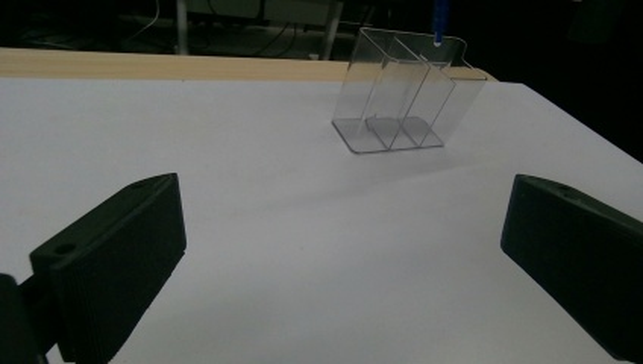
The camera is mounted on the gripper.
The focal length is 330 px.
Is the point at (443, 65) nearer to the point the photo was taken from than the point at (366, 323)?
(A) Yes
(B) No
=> B
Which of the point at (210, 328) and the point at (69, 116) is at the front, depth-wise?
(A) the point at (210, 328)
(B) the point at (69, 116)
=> A
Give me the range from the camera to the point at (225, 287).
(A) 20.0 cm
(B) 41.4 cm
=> A
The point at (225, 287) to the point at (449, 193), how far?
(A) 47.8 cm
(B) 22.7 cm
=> B
